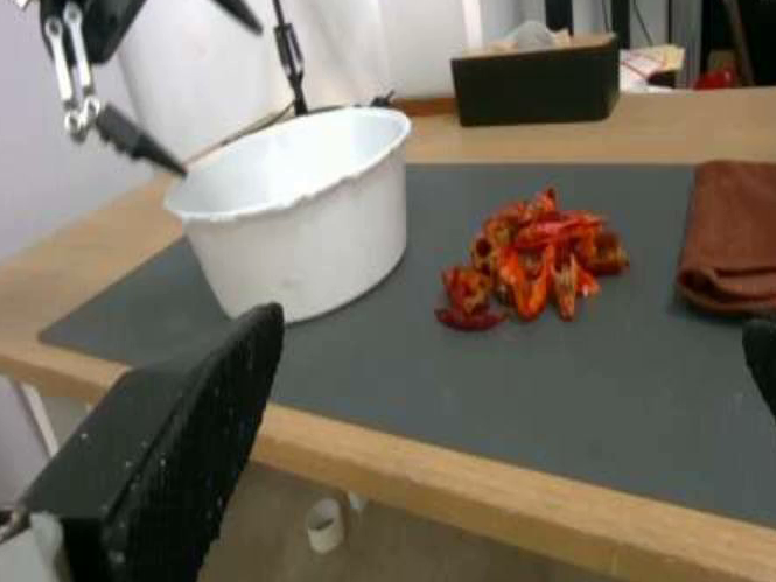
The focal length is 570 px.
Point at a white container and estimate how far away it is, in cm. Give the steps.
Pixel: (293, 214)
Edges: (198, 259), (404, 176)
Span in pixels = √((404 − 198)² + (259 − 176)²) = 222 px
Actual span ≈ 18.9 cm
Distance = focal length × actual span ÷ span in pixels = 570 × 18.9 ÷ 222 = 48.5 cm
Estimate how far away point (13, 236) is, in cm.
106.6
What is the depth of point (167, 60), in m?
1.210
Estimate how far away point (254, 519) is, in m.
1.445
